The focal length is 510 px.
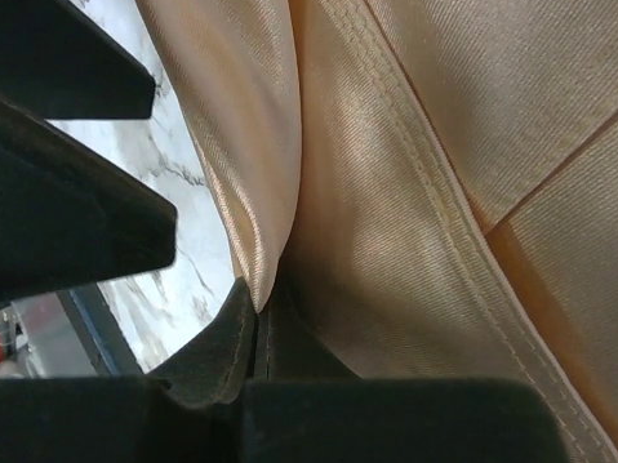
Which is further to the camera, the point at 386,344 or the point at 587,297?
the point at 386,344

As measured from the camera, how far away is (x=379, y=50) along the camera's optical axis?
3.81 inches

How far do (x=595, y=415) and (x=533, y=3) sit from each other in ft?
0.235

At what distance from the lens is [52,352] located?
0.613m

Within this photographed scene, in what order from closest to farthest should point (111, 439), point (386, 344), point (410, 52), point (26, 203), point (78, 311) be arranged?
point (111, 439) < point (26, 203) < point (410, 52) < point (386, 344) < point (78, 311)

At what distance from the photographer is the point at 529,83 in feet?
0.264

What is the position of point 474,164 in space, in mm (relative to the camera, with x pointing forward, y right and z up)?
(93, 30, 12)

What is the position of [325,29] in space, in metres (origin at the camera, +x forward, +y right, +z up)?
(0.102, 0.003, 0.041)

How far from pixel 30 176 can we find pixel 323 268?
0.076 metres

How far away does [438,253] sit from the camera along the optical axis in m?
0.101

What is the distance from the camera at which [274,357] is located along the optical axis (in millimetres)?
86

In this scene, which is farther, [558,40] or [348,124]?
[348,124]

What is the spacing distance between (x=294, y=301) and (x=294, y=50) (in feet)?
0.222

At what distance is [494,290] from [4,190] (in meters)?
0.083

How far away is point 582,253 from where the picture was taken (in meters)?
0.085

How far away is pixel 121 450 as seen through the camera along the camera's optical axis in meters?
0.033

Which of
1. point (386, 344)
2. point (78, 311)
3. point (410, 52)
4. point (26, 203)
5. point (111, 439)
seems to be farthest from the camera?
point (78, 311)

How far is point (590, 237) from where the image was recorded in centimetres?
8.3

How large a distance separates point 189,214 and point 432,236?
11.3 cm

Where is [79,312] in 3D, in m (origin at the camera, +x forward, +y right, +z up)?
(0.402, -0.187, -0.066)

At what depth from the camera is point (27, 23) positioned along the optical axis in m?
0.106

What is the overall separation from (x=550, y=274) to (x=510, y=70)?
0.117ft

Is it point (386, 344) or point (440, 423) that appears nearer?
point (440, 423)
